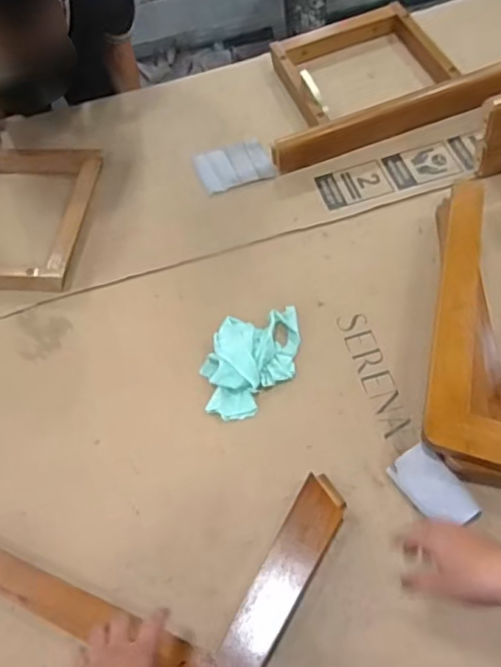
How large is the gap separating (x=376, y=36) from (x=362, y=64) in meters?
0.089

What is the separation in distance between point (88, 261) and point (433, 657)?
2.559ft

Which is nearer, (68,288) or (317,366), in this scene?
(317,366)

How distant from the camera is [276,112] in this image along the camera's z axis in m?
1.176

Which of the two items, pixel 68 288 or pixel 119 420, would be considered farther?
pixel 68 288

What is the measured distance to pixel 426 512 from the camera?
0.755 metres

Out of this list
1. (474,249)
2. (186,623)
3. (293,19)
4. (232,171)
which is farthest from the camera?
(293,19)

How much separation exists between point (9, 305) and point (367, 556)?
0.697 m

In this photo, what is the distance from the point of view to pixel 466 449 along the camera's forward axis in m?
0.716

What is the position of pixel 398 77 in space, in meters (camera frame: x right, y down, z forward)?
(0.293, -0.506, 1.175)

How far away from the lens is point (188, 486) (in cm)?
82.3

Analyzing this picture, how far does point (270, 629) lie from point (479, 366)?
0.437 meters

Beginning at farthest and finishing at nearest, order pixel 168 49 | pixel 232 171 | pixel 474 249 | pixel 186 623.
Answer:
1. pixel 168 49
2. pixel 232 171
3. pixel 474 249
4. pixel 186 623

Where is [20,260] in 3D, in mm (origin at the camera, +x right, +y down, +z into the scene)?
(-417, -131, 1060)

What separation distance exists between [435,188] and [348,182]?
0.149 metres

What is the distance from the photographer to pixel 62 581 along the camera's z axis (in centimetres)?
76.2

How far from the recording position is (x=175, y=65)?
1.959 m

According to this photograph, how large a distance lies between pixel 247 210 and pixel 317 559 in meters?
0.607

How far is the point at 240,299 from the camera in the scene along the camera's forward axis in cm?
95.1

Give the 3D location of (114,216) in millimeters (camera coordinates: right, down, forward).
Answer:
(-246, -212, 1061)

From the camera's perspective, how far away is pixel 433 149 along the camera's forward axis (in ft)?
3.498

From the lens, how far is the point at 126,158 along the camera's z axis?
1145mm

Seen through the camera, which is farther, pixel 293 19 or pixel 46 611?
pixel 293 19
